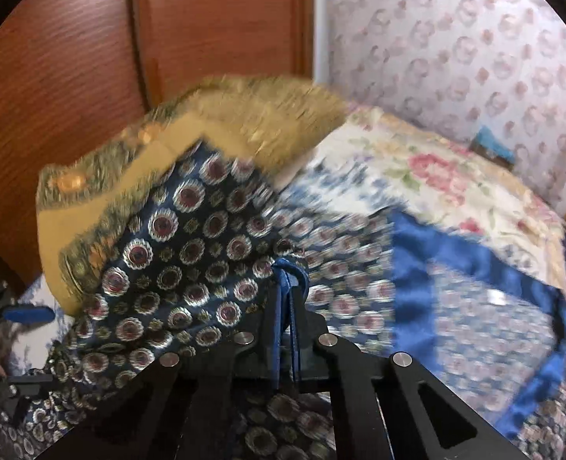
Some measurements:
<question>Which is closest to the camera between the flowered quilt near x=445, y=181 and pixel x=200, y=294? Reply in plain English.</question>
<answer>pixel x=200, y=294</answer>
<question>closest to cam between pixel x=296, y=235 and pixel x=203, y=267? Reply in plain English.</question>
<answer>Pixel x=203, y=267, it seems.</answer>
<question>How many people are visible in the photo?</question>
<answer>There are no people visible in the photo.</answer>
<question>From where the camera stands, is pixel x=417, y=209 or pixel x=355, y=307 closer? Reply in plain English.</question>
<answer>Pixel x=355, y=307 is closer.</answer>
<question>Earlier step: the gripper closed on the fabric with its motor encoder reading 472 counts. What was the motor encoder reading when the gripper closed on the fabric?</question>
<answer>472 counts</answer>
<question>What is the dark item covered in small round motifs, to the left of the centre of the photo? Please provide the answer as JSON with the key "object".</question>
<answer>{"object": "patterned fabric"}</answer>
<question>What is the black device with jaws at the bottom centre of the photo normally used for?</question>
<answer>Gripping and holding objects</answer>
